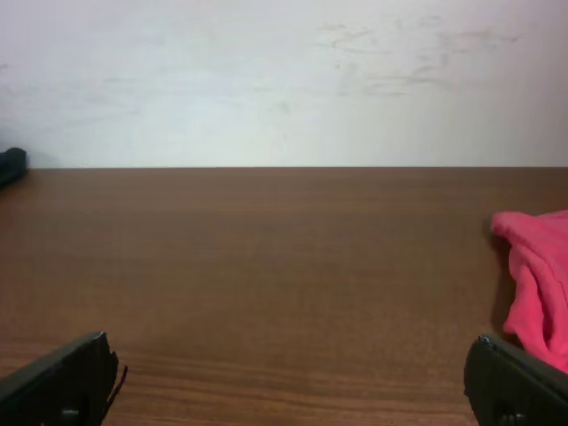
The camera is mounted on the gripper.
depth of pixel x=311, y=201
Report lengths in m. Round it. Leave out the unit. 0.52
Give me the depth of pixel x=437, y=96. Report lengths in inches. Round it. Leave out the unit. 22
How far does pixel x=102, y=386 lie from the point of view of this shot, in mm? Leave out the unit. 91
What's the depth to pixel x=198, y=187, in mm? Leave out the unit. 574
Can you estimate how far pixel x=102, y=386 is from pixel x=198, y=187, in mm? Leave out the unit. 497
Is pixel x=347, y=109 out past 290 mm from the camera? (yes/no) yes
